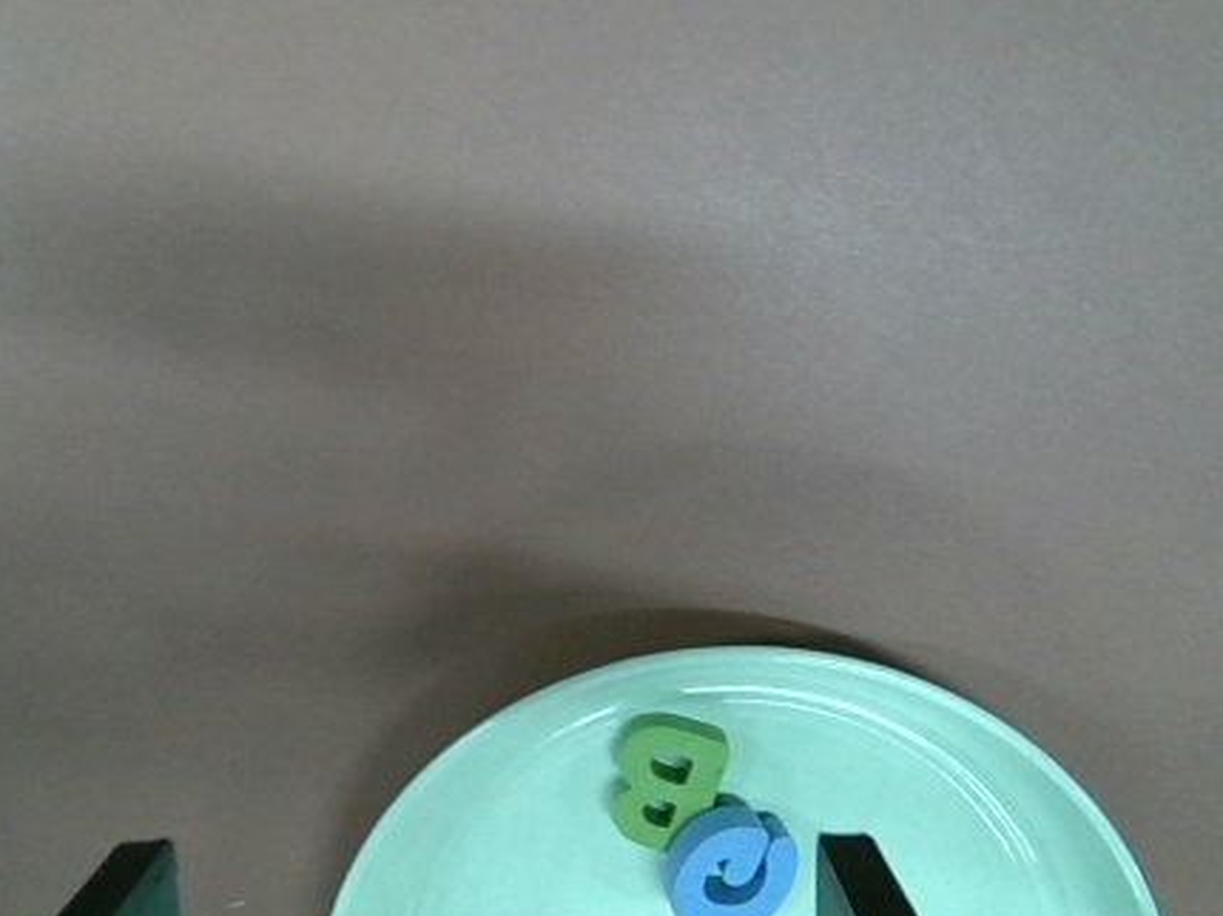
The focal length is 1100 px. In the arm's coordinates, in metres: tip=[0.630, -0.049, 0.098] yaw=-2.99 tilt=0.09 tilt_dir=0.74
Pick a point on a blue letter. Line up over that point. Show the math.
Blue letter: at (729, 871)
Spot straight below the gripper: (553, 633)
Gap right in the picture ≈ 0.042 m
Gap up in the picture ≈ -0.052 m
Picture right, in the arm's axes = (cos(yaw), sin(yaw)) = (cos(-2.99), sin(-2.99)) = (-0.989, -0.151)
Picture up, in the arm's axes = (-sin(yaw), cos(yaw)) = (0.151, -0.989)
Move = gap right × picture right + gap up × picture up = 0.042 × (-0.989, -0.151) + (-0.052) × (0.151, -0.989) = (-0.049, 0.045) m
New position = tip + move = (0.630, -0.049) + (-0.049, 0.045) = (0.581, -0.004) m
Length of the move = √((-0.049)² + 0.045²) = 0.067 m
Already lined up (within 0.02 m)? 0.067 ≥ 0.02, so no
